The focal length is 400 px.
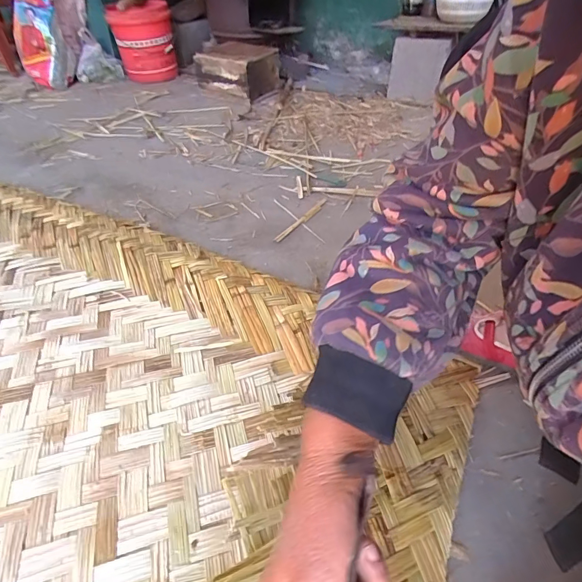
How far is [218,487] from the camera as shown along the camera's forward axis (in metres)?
0.44

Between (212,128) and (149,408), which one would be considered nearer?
(149,408)

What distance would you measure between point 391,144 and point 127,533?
42.27 inches

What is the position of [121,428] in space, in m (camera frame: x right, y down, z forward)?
(-0.211, 0.170, 0.491)

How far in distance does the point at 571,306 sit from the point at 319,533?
0.19 metres

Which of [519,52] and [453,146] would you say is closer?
[519,52]

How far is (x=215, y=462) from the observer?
46.3 cm

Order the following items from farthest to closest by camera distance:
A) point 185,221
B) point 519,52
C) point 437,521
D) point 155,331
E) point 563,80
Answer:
point 185,221, point 155,331, point 437,521, point 519,52, point 563,80

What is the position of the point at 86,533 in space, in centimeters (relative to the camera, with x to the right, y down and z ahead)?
(-20.9, 24.9, 40.5)

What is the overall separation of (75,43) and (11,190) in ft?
3.37

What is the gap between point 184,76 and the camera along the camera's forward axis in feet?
5.26

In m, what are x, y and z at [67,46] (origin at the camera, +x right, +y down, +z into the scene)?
(-0.893, -0.979, 1.582)

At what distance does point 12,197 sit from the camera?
89.3 centimetres

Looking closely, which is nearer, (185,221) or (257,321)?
(257,321)

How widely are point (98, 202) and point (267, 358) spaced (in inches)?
25.06

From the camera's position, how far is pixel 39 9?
146.3cm

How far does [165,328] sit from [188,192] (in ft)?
1.48

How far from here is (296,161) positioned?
107.3 cm

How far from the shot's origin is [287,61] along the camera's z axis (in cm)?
153.7

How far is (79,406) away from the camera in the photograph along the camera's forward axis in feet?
1.70

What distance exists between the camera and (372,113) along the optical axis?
4.194 feet

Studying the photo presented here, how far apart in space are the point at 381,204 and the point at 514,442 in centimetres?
36.6

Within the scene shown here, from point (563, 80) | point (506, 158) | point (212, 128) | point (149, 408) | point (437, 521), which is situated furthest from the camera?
point (212, 128)
